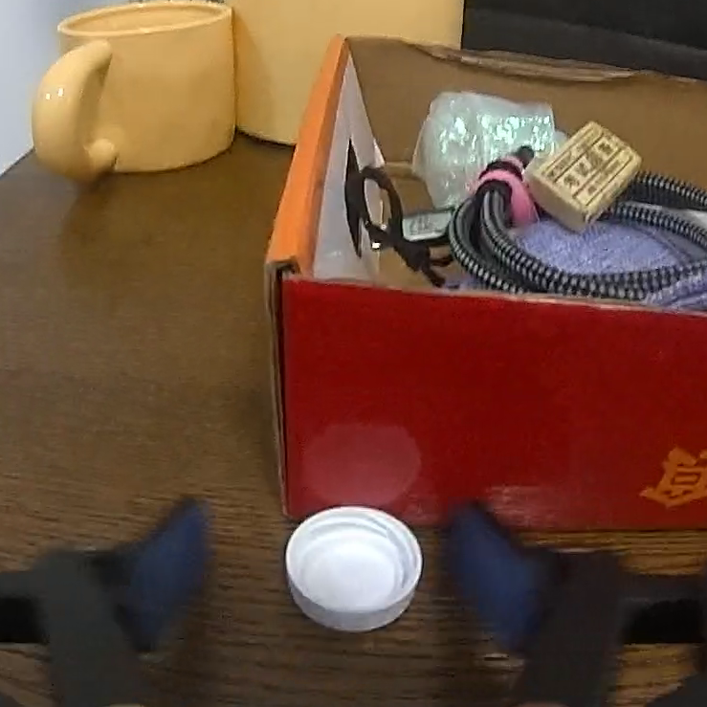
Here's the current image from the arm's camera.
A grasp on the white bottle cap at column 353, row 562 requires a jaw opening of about 2.9 centimeters.
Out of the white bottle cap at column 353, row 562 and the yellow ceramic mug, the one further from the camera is the yellow ceramic mug.
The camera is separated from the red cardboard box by 14.3 centimeters.
